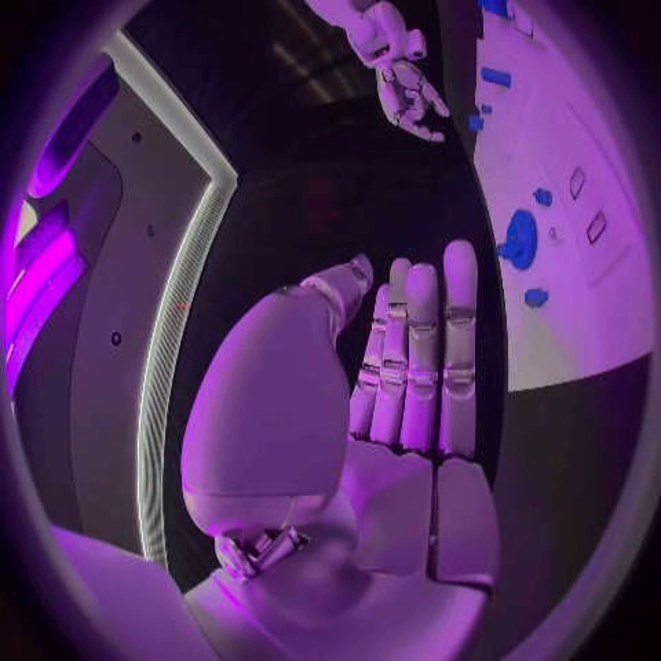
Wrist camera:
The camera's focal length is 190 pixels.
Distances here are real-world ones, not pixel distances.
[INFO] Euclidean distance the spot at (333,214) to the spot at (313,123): 29in
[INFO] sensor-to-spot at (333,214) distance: 32in
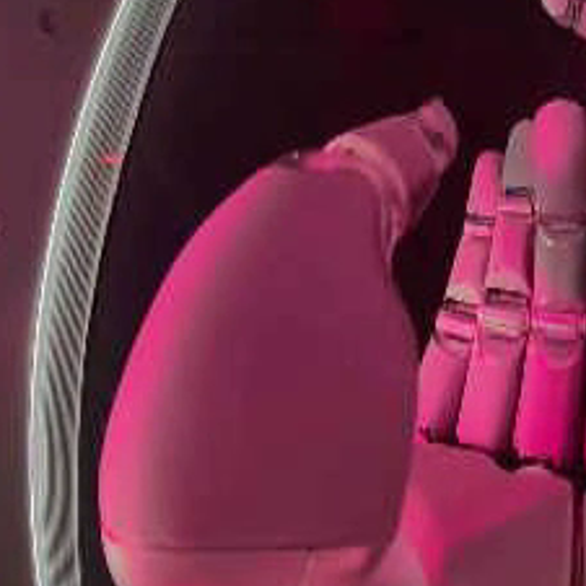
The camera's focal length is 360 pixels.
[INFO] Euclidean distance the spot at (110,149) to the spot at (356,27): 42in
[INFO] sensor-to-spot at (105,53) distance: 51in
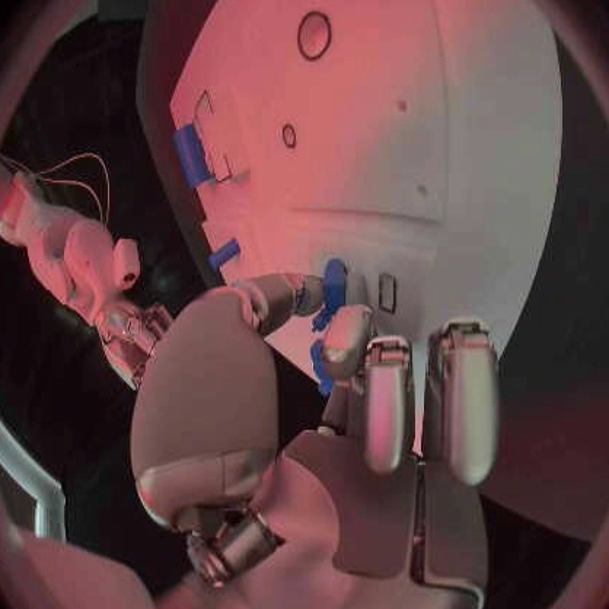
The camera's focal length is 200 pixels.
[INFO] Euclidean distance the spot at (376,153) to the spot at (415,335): 4in
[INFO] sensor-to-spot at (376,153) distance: 3in
